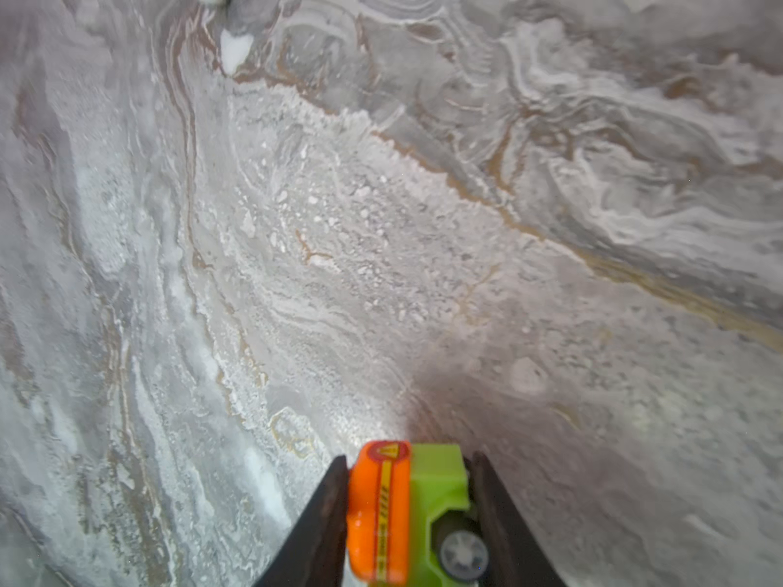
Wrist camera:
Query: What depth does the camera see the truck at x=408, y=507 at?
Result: about 8.1 cm
